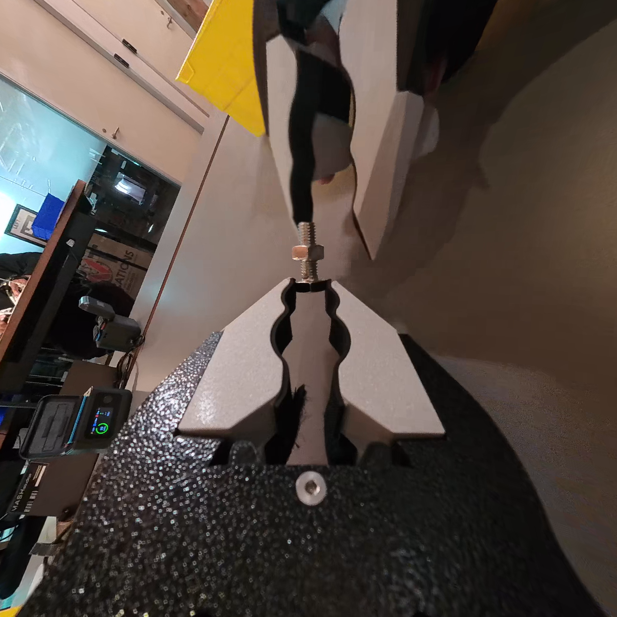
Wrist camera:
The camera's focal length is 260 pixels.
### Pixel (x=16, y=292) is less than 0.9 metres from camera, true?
no

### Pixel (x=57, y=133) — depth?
approx. 2.874 metres

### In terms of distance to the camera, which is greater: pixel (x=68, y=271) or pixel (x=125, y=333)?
pixel (x=68, y=271)

